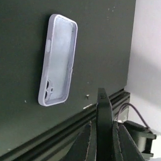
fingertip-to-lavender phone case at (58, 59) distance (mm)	263
